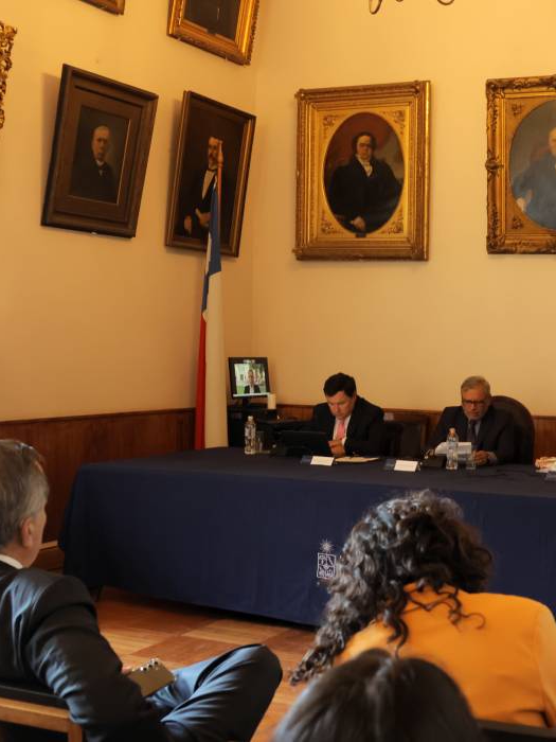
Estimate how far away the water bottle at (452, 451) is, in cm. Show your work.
Opposite edges: (452, 427), (452, 470)
Real size ≈ 25.6 cm
Size in the image = 470 - 427 = 43 px
Focal length ≈ 1030 px
Depth = focal length · real size / size in the image = 1030 · 25.6 / 43 = 613.2 cm
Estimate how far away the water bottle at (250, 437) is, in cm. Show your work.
Opposite edges: (251, 415), (251, 454)
Real size ≈ 26.6 cm
Size in the image = 454 - 415 = 39 px
Depth = focal length · real size / size in the image = 1030 · 26.6 / 39 = 702.5 cm
